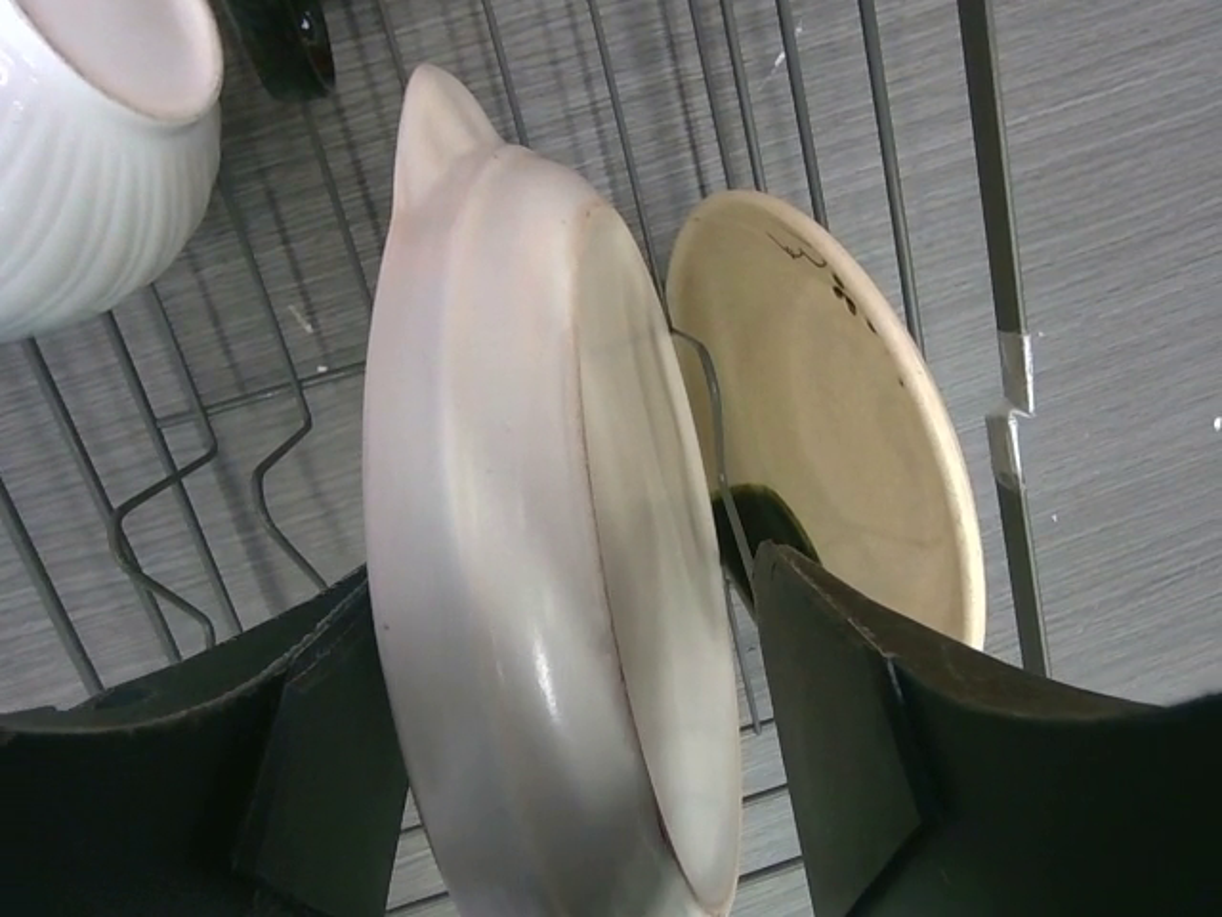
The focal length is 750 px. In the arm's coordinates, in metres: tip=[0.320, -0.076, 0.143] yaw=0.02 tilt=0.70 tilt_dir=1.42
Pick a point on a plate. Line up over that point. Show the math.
Plate: pixel (846, 469)
Spot straight below the gripper: (596, 554)
Gap right in the picture ~ 0.070 m
Gap up in the picture ~ 0.009 m
Picture right, in the arm's axes = (cos(yaw), sin(yaw)) = (cos(0.02), sin(0.02)) = (1.000, 0.020)
Picture up, in the arm's axes = (-sin(yaw), cos(yaw)) = (-0.020, 1.000)
Move = gap right * picture right + gap up * picture up = 0.070 * (1.000, 0.020) + 0.009 * (-0.020, 1.000) = (0.070, 0.010) m
Target = tip + move = (0.320, -0.076) + (0.070, 0.010) = (0.390, -0.066) m
Length of the move = sqrt(0.070**2 + 0.010**2) = 0.071 m
Lined up to begin with (within 0.02 m)? 0.071 >= 0.02, so no
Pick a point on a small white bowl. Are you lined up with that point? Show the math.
Small white bowl: pixel (107, 81)
Spot straight below the gripper: (596, 554)
Gap right in the picture ~ -0.090 m
Gap up in the picture ~ 0.092 m
Picture right, in the arm's axes = (cos(yaw), sin(yaw)) = (cos(0.02), sin(0.02)) = (1.000, 0.020)
Picture up, in the arm's axes = (-sin(yaw), cos(yaw)) = (-0.020, 1.000)
Move = gap right * picture right + gap up * picture up = -0.090 * (1.000, 0.020) + 0.092 * (-0.020, 1.000) = (-0.092, 0.090) m
Target = tip + move = (0.320, -0.076) + (-0.092, 0.090) = (0.228, 0.014) m
Length of the move = sqrt((-0.092)**2 + 0.090**2) = 0.129 m
Lined up (within 0.02 m)? 0.129 >= 0.02, so no
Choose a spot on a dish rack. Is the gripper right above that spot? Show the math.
Dish rack: pixel (180, 459)
Spot straight below the gripper: (596, 554)
Gap right in the picture ~ -0.127 m
Gap up in the picture ~ 0.000 m
Picture right, in the arm's axes = (cos(yaw), sin(yaw)) = (cos(0.02), sin(0.02)) = (1.000, 0.020)
Picture up, in the arm's axes = (-sin(yaw), cos(yaw)) = (-0.020, 1.000)
Move = gap right * picture right + gap up * picture up = -0.127 * (1.000, 0.020) + 0.000 * (-0.020, 1.000) = (-0.127, -0.003) m
Target = tip + move = (0.320, -0.076) + (-0.127, -0.003) = (0.193, -0.079) m
Length of the move = sqrt((-0.127)**2 + (-0.003)**2) = 0.127 m
Lined up (within 0.02 m)? 0.127 >= 0.02, so no
